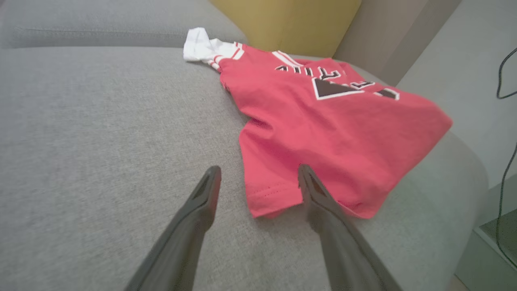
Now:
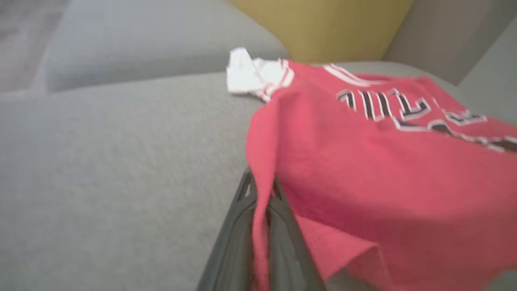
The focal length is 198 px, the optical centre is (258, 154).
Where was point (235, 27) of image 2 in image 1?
[200, 13]
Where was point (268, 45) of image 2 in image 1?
[231, 34]
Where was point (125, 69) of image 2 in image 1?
[86, 38]
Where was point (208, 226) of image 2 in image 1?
[154, 141]
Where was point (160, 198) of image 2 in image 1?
[116, 121]
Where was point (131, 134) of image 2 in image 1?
[92, 78]
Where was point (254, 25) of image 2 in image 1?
[219, 14]
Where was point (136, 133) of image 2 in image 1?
[97, 77]
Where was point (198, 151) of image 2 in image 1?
[152, 95]
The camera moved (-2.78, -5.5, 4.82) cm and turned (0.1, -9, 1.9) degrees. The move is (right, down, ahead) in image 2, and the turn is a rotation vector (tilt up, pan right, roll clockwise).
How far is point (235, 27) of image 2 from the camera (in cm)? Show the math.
In image 1: (200, 13)
Lens distortion: small
With the camera's turn undone = (200, 13) rotated by (-0.1, 9, -1.9) degrees = (228, 20)
Disparity in x = 228 − 235 = -7 px, too small to triangulate
Depth by eye ≈ 50.1 cm
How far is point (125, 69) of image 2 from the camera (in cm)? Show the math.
In image 1: (86, 38)
Lens distortion: too large to triangulate
Depth by eye ≈ 36.8 cm
